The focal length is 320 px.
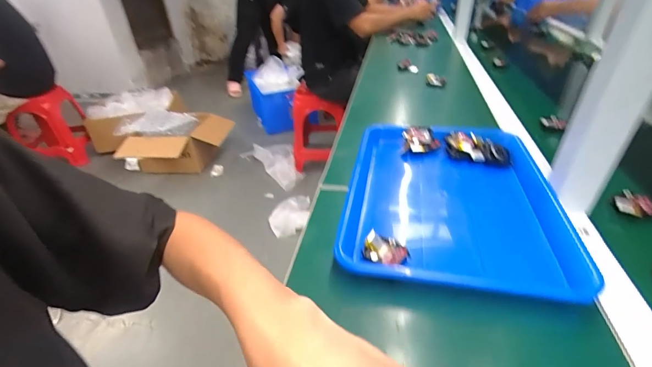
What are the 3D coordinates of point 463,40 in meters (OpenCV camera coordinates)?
(0.564, -0.589, 1.333)

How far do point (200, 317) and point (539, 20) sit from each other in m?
1.867

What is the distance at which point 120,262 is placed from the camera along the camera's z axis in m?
0.272

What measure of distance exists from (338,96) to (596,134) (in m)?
1.233

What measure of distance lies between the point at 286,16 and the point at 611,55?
2.087 meters

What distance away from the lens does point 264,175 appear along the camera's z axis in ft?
5.937

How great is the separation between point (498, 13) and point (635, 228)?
237.3 cm

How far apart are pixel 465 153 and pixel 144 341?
1049mm

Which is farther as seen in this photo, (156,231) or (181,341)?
(181,341)

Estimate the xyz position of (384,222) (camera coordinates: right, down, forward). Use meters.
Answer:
(0.079, 0.053, 0.436)

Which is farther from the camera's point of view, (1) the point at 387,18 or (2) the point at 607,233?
(1) the point at 387,18

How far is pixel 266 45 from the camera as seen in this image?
8.273 ft

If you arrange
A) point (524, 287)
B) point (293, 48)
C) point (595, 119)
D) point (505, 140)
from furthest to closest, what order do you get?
point (293, 48), point (505, 140), point (595, 119), point (524, 287)

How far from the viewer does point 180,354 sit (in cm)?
99.1

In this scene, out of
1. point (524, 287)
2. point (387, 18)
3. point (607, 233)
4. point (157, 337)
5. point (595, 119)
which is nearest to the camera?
point (524, 287)

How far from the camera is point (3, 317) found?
7.42 inches

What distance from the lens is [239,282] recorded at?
0.251 meters

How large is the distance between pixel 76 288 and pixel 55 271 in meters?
0.033

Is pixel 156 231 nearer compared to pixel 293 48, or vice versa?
pixel 156 231

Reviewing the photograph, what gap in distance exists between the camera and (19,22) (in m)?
1.713

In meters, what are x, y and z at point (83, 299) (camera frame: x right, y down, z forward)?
(-0.215, 0.103, 0.288)

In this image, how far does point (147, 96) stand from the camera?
2039mm

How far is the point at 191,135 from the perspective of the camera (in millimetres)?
1738
